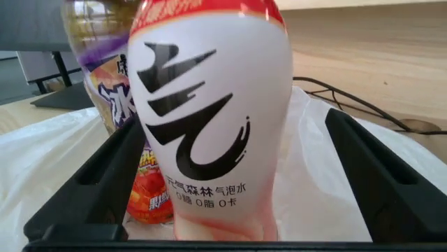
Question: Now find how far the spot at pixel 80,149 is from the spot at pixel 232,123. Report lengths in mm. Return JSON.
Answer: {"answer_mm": 185}

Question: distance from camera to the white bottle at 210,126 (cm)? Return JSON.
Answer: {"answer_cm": 7.2}

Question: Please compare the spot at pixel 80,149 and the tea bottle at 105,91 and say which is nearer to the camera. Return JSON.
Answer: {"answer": "tea bottle at 105,91"}

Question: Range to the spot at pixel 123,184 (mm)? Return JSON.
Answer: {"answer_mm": 88}

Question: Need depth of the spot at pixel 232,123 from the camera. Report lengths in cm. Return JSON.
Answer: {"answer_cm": 7.2}

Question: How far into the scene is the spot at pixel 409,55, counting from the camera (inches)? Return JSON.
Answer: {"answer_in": 12.9}

